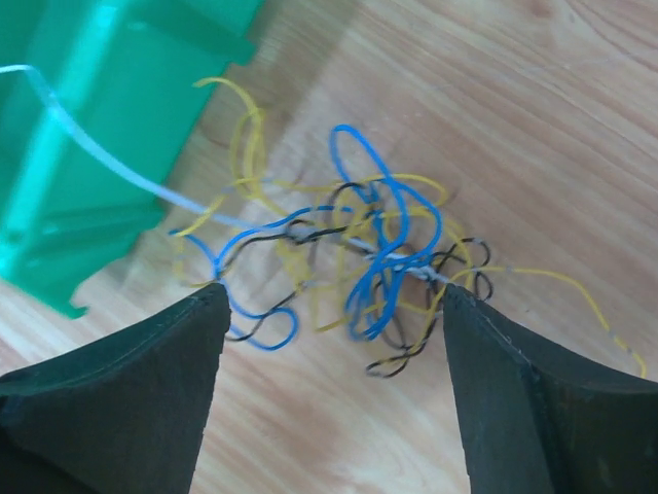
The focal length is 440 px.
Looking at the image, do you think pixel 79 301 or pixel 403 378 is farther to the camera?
pixel 79 301

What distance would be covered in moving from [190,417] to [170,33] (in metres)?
0.12

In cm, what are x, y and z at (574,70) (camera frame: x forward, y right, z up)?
(16.2, 9.3, 6.7)

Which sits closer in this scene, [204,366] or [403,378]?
[204,366]

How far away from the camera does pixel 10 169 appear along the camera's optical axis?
0.785 feet

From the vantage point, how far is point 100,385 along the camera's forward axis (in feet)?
0.25

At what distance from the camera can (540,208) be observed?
0.17 meters

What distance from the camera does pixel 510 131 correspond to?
0.17m

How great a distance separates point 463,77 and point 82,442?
0.559 feet

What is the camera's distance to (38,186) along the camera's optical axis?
0.14 meters

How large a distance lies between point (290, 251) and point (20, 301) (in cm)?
17.3

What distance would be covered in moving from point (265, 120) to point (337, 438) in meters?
0.15

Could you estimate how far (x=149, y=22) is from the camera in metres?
0.14

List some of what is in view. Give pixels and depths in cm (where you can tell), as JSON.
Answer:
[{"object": "bare desk", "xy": [586, 124], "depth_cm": 16.4}, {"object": "green tray", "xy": [50, 206], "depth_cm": 15.2}, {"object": "white cable", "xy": [93, 144]}]

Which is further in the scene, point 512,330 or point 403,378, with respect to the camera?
point 403,378

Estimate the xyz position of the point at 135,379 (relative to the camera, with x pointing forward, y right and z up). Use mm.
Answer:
(88, -38, -26)

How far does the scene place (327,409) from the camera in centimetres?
21.4

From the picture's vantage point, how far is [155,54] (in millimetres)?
152
